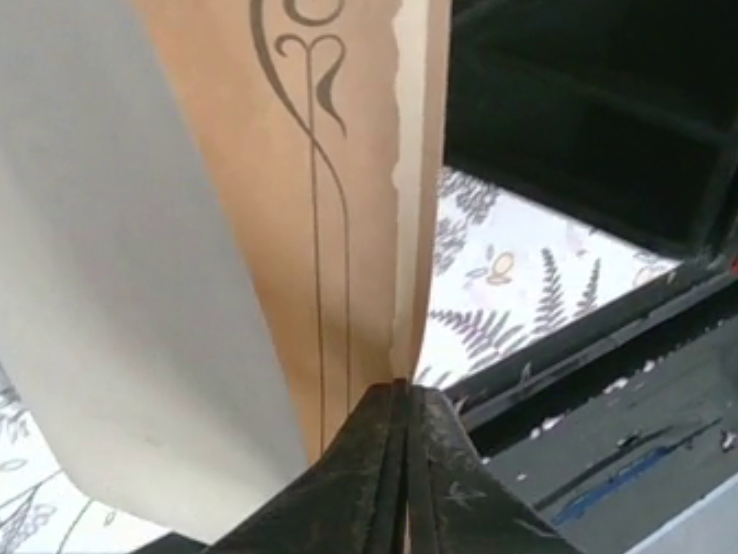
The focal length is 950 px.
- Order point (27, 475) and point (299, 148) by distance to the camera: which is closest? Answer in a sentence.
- It's point (299, 148).
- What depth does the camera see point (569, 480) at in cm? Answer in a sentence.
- I'd estimate 36.1 centimeters.
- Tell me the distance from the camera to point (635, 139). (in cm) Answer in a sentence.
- That's 16.9 centimeters.
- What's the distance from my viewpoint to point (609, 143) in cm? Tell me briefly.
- 17.2 centimeters, roughly.
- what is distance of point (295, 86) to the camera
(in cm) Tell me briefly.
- Roughly 13.3 centimeters.
